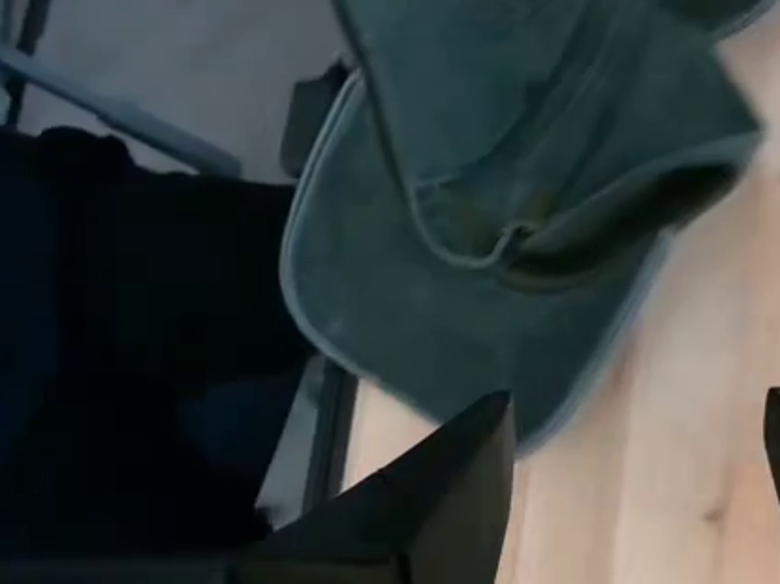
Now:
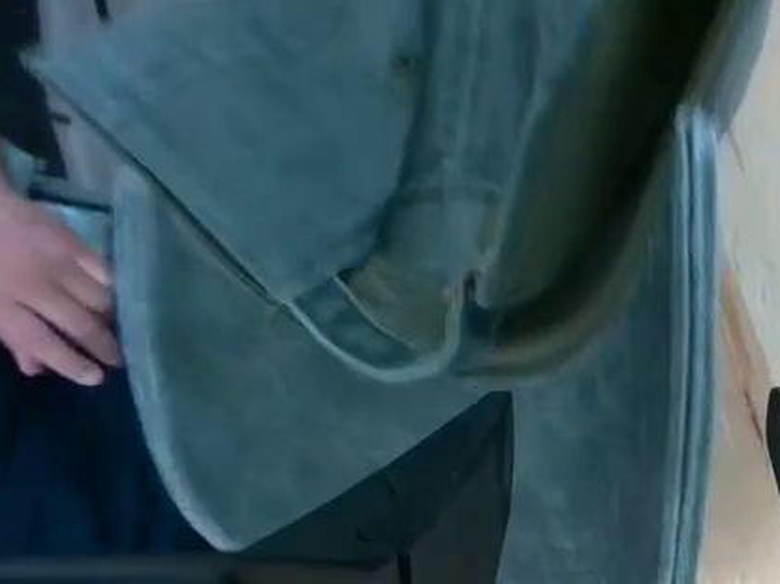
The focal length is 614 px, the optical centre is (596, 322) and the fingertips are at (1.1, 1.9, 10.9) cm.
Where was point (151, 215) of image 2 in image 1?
[357, 103]
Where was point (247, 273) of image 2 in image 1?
[393, 161]
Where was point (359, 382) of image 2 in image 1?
[424, 249]
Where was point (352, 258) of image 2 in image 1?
[446, 180]
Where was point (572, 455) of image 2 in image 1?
[529, 340]
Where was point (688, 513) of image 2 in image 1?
[587, 384]
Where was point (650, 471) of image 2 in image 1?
[573, 367]
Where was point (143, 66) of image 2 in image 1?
[397, 20]
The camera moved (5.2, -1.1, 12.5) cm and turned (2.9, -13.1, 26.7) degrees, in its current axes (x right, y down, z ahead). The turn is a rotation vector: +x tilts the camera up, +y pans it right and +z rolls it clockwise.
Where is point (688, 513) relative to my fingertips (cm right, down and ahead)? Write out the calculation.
In image 1: (587, 384)
Lens distortion: small
With the camera's turn undone = (587, 384) rotated by (-2.9, 13.1, -26.7) degrees = (762, 381)
Shift in y = 381 − 513 = -132 px
Pixels from centre = 381 − 322 = 59 px
Depth = (focal length × move down − pixels from centre × move ahead) / shift = (614 × (-1.1) − 59 × 12.5) / (-132) = (-675.4 − 737.5) / (-132) = -1412.9 / (-132) = 10.7 cm
Right of the camera = (x − centre x) × depth / focal length = (688 − 596) × 10.7 / 614 = 1.6 cm
Down from the camera = (y − centre y) × depth / focal length = (513 − 322) × 10.7 / 614 = 3.3 cm
From the fingertips = (right, down, depth) − fingertips = (1.6, 3.3, 10.7) − (1.1, 1.9, 10.9) = (0.5, 1.4, -0.2) cm
Between the fingers? maybe
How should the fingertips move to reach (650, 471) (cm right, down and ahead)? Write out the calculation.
In image 1: (573, 367)
Lens distortion: small
With the camera's turn undone = (573, 367) rotated by (-2.9, 13.1, -26.7) degrees = (741, 372)
Shift in y = 372 − 471 = -99 px
Pixels from centre = 372 − 322 = 50 px
Depth = (focal length × move down − pixels from centre × move ahead) / shift = (614 × (-1.1) − 50 × 12.5) / (-99) = (-675.4 − 625) / (-99) = -1300.4 / (-99) = 13.1 cm
Right of the camera = (x − centre x) × depth / focal length = (650 − 596) × 13.1 / 614 = 1.2 cm
Down from the camera = (y − centre y) × depth / focal length = (471 − 322) × 13.1 / 614 = 3.2 cm
From the fingertips = (right, down, depth) − fingertips = (1.2, 3.2, 13.1) − (1.1, 1.9, 10.9) = (0.1, 1.3, 2.2) cm
Between the fingers? no
